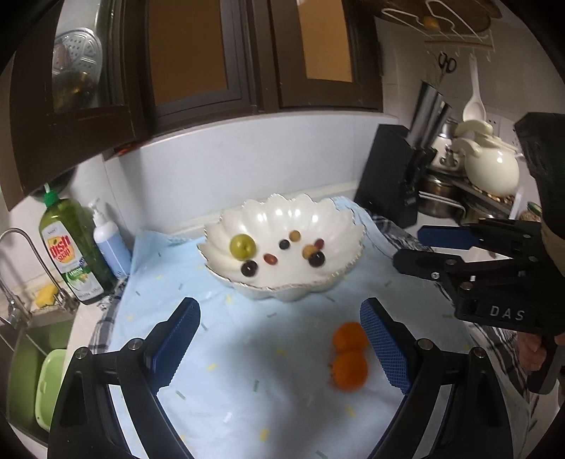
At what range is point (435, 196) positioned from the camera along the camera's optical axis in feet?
1.451

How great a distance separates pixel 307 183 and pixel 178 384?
19.32 inches

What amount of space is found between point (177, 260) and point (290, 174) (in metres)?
0.317

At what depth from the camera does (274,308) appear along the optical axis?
30.9 cm

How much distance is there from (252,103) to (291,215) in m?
0.316

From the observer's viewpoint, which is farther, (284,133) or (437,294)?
(284,133)

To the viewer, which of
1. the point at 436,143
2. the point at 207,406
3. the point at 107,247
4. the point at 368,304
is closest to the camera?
the point at 368,304

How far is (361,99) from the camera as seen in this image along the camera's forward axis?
513mm

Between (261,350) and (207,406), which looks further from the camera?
(261,350)

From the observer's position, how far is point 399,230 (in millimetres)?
429

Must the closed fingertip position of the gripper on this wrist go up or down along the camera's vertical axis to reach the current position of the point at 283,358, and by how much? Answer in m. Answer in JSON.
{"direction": "down", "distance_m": 0.112}

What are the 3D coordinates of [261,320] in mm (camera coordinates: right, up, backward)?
(-27, -115, -293)

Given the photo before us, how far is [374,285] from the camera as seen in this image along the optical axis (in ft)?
1.049

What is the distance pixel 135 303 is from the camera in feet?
1.060

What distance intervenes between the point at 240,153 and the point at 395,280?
0.384 m

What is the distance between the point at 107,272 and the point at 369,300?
0.481m

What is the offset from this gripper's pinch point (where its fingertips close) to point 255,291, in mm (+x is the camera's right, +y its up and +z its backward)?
(-32, -32, -142)

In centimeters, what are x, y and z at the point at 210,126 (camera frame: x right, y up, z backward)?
(-13.9, 22.8, -37.8)

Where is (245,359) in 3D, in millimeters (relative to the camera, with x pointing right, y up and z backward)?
(-43, -151, -242)

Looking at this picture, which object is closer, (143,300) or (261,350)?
(261,350)

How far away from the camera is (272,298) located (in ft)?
1.063

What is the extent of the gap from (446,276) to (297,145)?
436mm

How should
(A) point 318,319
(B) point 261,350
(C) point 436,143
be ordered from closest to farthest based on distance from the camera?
(B) point 261,350 → (A) point 318,319 → (C) point 436,143

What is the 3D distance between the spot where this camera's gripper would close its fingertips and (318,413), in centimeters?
16.4

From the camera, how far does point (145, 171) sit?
0.362 meters

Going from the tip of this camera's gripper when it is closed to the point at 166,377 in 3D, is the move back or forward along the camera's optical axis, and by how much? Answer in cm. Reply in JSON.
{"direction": "back", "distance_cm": 6.5}

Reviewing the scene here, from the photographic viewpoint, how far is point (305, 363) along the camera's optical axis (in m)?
0.232
